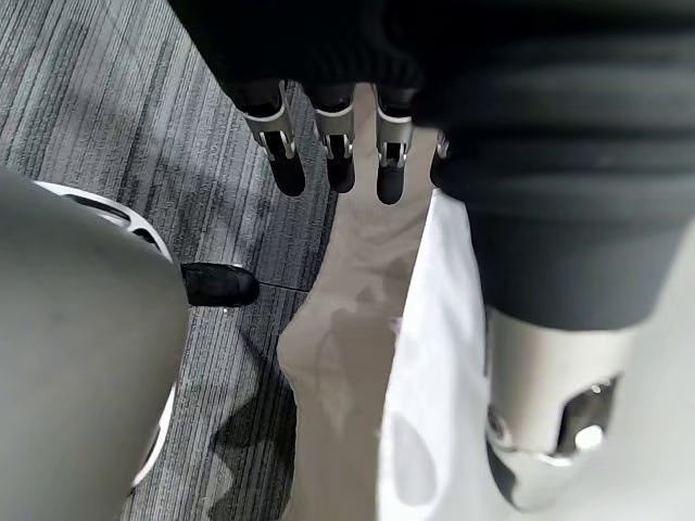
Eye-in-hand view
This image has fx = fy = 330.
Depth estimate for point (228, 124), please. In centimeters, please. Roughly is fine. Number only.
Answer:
55
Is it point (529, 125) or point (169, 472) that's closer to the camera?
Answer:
point (529, 125)
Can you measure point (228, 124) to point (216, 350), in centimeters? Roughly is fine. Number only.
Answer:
37
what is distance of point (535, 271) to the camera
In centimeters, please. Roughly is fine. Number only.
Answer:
6
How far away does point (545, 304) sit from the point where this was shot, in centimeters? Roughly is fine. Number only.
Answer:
6
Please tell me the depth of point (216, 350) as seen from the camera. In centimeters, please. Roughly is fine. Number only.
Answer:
53
